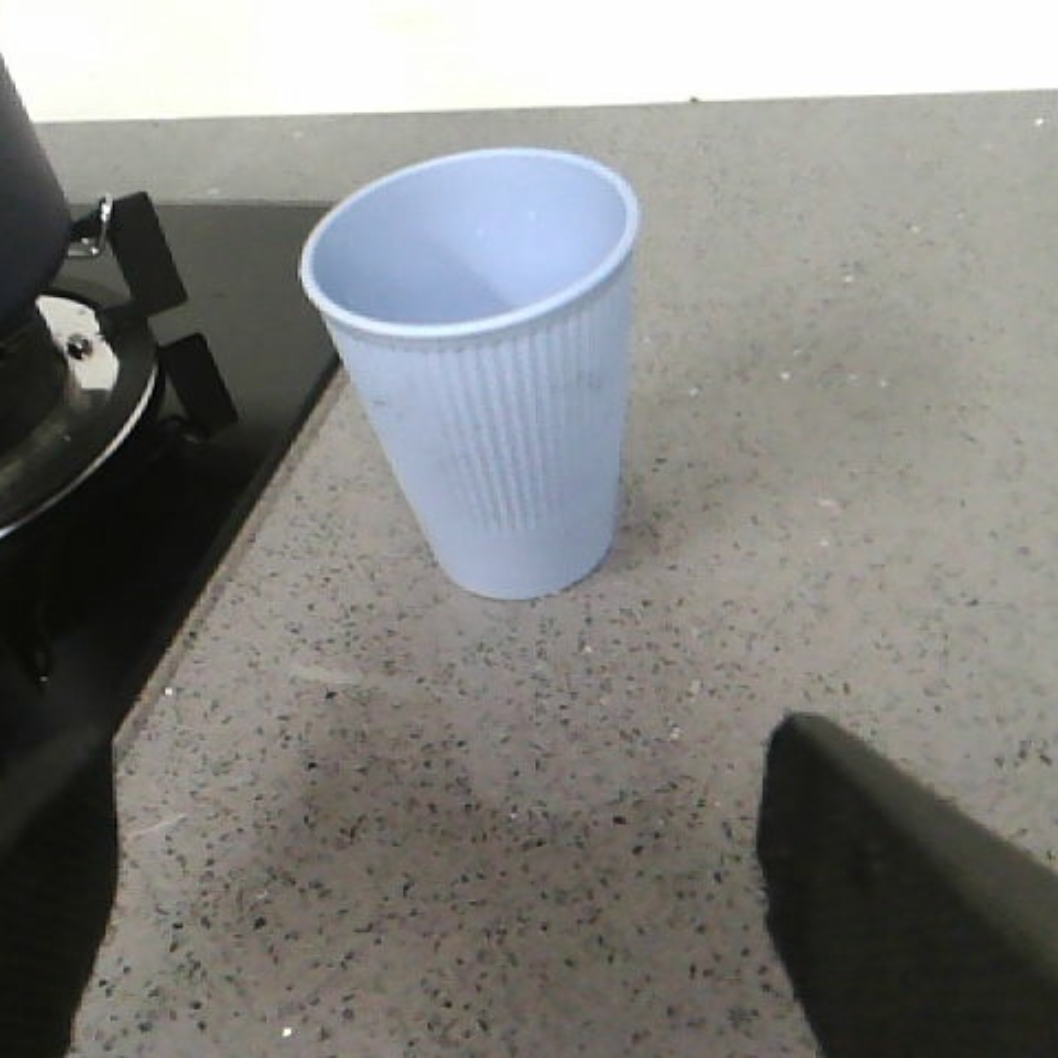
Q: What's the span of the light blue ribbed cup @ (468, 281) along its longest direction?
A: about 117 mm
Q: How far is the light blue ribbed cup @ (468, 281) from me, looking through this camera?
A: about 299 mm
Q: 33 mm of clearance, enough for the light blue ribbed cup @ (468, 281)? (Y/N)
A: N
